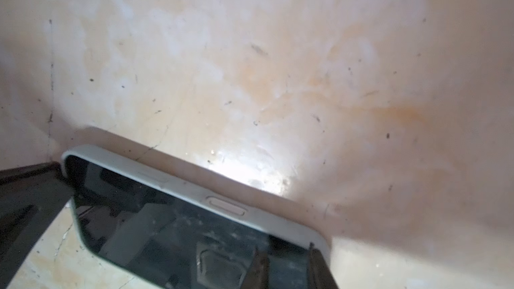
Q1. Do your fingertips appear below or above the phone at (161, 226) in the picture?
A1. below

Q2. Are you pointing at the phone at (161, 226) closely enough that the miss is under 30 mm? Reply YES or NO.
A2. NO

